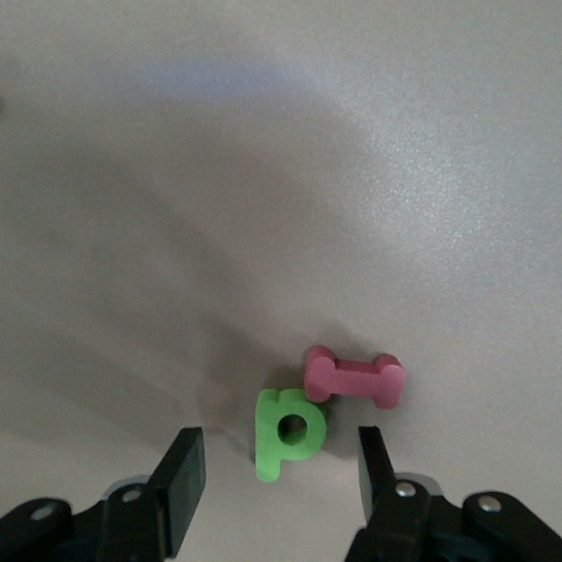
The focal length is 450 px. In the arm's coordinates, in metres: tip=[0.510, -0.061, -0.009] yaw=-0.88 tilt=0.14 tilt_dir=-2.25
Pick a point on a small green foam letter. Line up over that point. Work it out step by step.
Small green foam letter: at (288, 434)
Going straight down, the gripper lands at: (280, 447)
Error right in the picture ≈ 0.003 m
Error up in the picture ≈ 0.008 m
Picture right, in the arm's axes = (cos(yaw), sin(yaw)) = (cos(-0.88), sin(-0.88)) = (0.637, -0.771)
Picture up, in the arm's axes = (-sin(yaw), cos(yaw)) = (0.771, 0.637)
Move = error right × picture right + error up × picture up = 0.003 × (0.637, -0.771) + 0.008 × (0.771, 0.637) = (0.008, 0.003) m
Goal = tip + move = (0.510, -0.061) + (0.008, 0.003) = (0.518, -0.058) m
Length of the move = √(0.008² + 0.003²) = 0.009 m
Lined up already (within 0.02 m)? 0.009 < 0.02, so yes
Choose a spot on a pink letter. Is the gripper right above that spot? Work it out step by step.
Pink letter: at (355, 376)
Going straight down, the gripper lands at: (280, 447)
Error right in the picture ≈ 0.025 m
Error up in the picture ≈ 0.032 m
Picture right, in the arm's axes = (cos(yaw), sin(yaw)) = (cos(-0.88), sin(-0.88)) = (0.637, -0.771)
Picture up, in the arm's axes = (-sin(yaw), cos(yaw)) = (0.771, 0.637)
Move = error right × picture right + error up × picture up = 0.025 × (0.637, -0.771) + 0.032 × (0.771, 0.637) = (0.041, 0.001) m
Goal = tip + move = (0.510, -0.061) + (0.041, 0.001) = (0.551, -0.060) m
Length of the move = √(0.041² + 0.001²) = 0.041 m
Lined up (within 0.02 m)? 0.041 ≥ 0.02, so no
